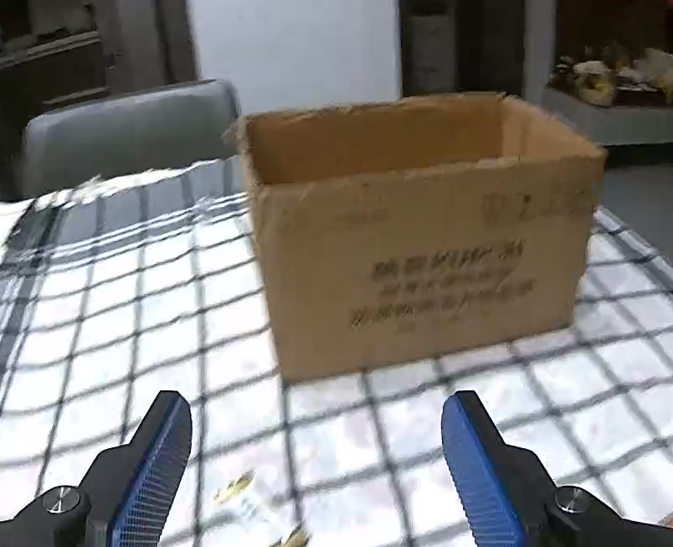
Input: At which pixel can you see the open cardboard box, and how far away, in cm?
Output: (419, 234), 30 centimetres
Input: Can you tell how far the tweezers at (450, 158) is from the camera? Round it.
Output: I can't find the tweezers in this picture.
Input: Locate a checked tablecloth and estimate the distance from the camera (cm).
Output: (120, 319), 43 centimetres
